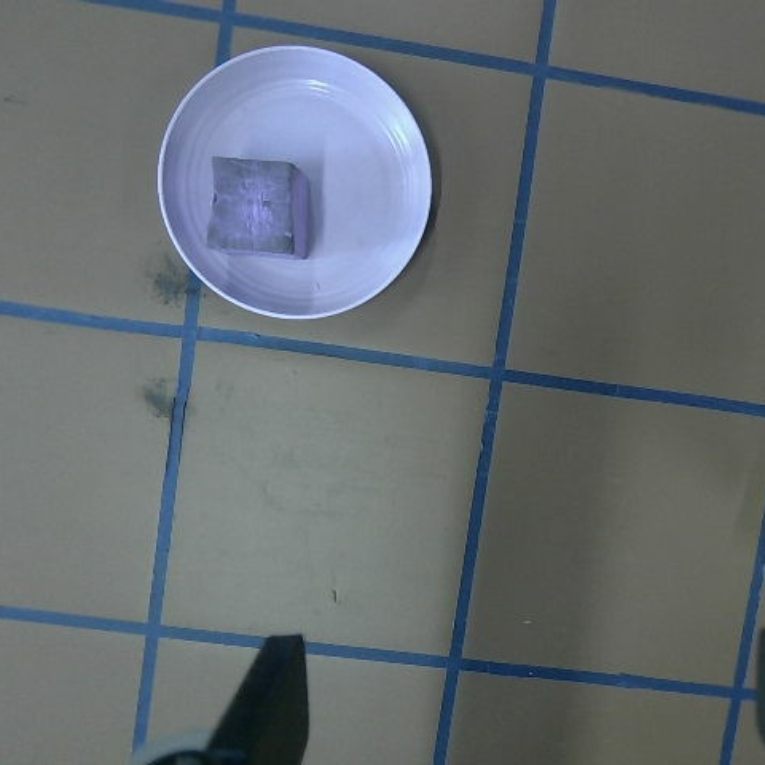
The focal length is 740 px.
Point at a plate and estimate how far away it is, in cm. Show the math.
Location: (306, 107)
Edges: (158, 182), (431, 182)
Span in the image = 431 - 158 = 273 px
True span ≈ 19.9 cm
Distance from the camera = focal length · true span / span in the image = 740 · 19.9 / 273 = 53.9 cm
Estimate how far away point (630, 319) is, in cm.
59.0
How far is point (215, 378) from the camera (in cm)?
57.2
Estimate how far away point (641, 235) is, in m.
0.587
